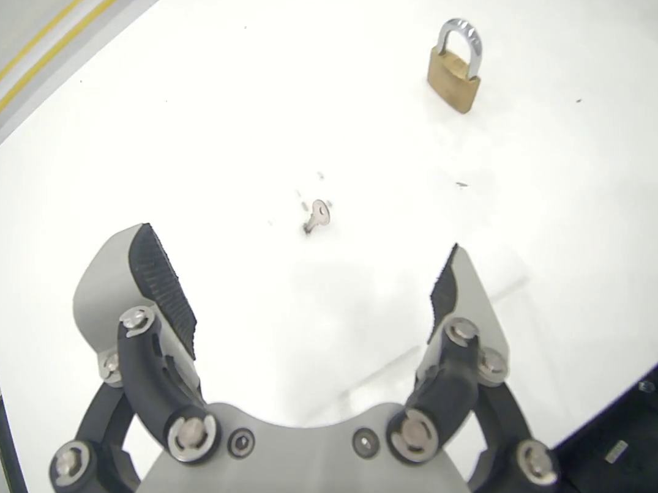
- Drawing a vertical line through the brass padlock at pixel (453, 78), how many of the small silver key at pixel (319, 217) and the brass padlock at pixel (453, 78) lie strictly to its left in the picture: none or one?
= one
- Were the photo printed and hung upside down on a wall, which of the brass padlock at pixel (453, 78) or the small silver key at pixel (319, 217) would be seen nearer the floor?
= the brass padlock
